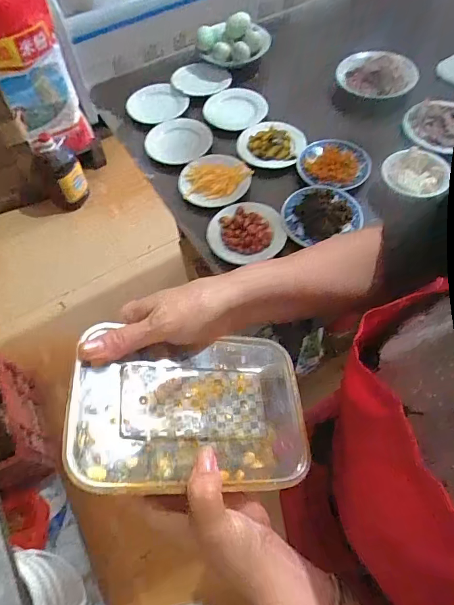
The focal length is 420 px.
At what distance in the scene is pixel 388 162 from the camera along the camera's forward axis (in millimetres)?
705

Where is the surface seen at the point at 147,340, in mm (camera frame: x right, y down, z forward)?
(-57, 27, 300)

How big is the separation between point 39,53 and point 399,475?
1.419m

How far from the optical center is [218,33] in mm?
837

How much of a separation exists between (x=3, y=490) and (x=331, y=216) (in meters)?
1.078

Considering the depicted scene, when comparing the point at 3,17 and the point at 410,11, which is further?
the point at 3,17

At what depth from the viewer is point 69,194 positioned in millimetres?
1603

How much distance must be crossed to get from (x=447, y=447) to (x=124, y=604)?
3.891ft

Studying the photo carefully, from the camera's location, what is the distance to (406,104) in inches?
32.39

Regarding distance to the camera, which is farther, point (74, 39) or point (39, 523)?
point (74, 39)

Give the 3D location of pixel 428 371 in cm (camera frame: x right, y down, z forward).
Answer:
(13.4, 4.6, 28.0)

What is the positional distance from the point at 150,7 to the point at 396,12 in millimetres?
775

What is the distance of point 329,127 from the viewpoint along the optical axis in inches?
32.76

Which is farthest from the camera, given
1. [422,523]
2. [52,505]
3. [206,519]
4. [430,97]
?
[52,505]

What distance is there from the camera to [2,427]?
3.733ft

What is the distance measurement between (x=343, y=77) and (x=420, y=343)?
722 millimetres

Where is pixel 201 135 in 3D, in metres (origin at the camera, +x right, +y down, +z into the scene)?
(-0.050, -0.320, 0.809)

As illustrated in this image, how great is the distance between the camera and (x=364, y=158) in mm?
730

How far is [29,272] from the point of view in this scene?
161.1 cm

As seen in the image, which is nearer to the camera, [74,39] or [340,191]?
[340,191]

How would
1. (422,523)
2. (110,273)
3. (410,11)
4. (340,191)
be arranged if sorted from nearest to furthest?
1. (422,523)
2. (340,191)
3. (410,11)
4. (110,273)

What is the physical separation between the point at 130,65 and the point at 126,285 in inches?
29.86

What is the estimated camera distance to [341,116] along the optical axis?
81.3 centimetres
